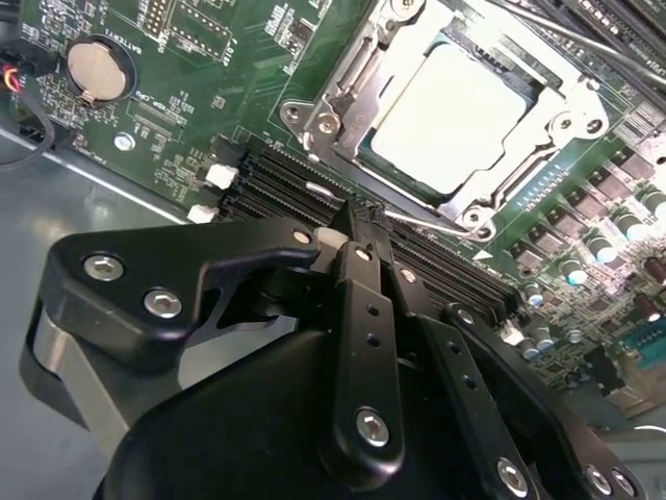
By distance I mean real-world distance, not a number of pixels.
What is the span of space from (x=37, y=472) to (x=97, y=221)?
19.8 centimetres

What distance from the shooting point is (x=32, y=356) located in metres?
0.074

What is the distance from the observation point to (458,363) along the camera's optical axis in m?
0.088

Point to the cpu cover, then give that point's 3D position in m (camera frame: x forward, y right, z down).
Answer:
[567,104], at (0.140, 0.081, -0.049)

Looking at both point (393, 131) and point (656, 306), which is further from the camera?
point (656, 306)

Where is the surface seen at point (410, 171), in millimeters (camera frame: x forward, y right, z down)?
(154, 30, -29)

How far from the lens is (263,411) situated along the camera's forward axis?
2.54 inches

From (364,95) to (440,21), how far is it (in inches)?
1.26

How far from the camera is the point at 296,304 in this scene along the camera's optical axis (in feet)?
0.362

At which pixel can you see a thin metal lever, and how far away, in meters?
(421, 221), 0.175 meters

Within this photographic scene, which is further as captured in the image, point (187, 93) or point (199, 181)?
point (199, 181)

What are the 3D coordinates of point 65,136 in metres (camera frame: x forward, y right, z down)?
(0.159, -0.104, -0.043)

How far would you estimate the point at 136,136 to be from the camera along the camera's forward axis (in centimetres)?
16.3

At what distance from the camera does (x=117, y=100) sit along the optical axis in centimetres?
15.1

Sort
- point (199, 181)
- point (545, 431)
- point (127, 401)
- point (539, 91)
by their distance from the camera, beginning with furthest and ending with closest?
1. point (199, 181)
2. point (539, 91)
3. point (545, 431)
4. point (127, 401)

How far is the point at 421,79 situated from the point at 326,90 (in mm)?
32

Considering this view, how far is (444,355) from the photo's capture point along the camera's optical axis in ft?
0.290

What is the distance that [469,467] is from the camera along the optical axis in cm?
6.6

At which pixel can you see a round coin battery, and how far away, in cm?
(97, 70), 14.2 cm

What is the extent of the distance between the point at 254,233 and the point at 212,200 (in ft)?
0.212
